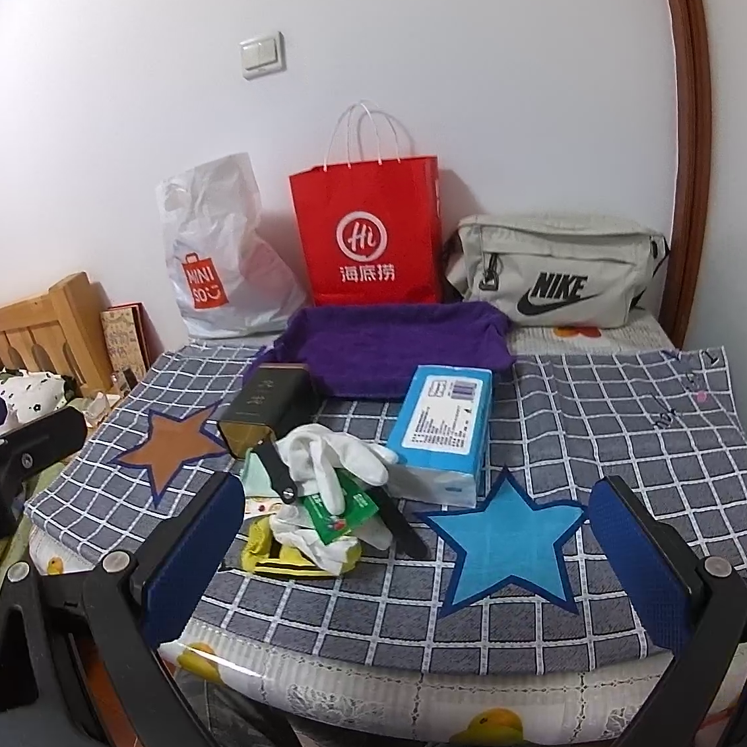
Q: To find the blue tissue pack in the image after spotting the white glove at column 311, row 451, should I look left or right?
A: right
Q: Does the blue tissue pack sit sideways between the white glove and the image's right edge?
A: yes
